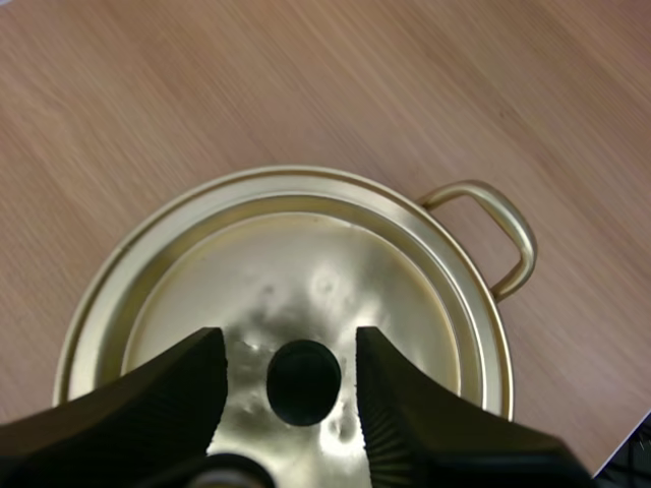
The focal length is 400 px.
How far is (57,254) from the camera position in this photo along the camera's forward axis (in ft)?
0.721

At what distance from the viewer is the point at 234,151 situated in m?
0.246

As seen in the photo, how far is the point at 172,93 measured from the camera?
250 millimetres

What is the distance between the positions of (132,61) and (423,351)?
248 millimetres

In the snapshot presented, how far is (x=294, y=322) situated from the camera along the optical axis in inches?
6.20

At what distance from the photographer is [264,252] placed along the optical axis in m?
0.168

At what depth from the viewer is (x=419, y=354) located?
163 millimetres

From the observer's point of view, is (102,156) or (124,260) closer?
(124,260)

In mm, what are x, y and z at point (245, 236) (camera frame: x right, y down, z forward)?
(-37, -3, 169)

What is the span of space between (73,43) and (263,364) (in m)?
0.244

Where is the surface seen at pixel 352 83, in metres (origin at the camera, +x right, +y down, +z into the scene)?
(0.013, -0.107, 0.266)

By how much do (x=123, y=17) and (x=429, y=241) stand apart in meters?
0.249

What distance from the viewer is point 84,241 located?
0.732 ft

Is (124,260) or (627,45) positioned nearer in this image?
(124,260)

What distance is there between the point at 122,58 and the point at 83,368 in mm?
200

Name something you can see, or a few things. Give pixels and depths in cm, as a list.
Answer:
- lid [306,276]: 16.6 cm

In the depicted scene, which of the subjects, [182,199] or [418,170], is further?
[418,170]

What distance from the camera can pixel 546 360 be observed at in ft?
0.783
